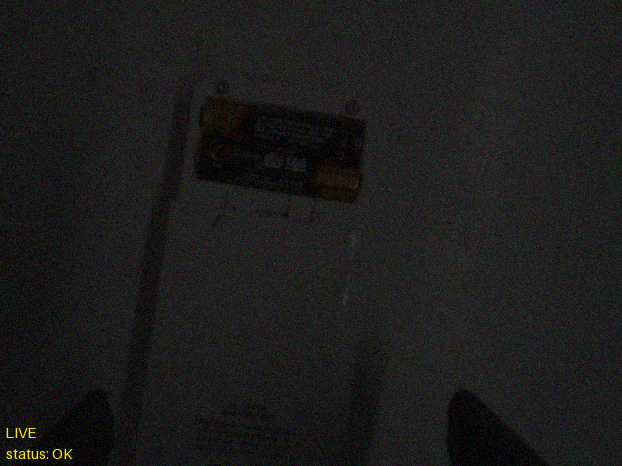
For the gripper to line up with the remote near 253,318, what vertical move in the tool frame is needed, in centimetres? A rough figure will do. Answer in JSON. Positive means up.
{"up_cm": 1}
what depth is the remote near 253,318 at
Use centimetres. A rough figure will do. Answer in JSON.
{"answer_cm": 11}
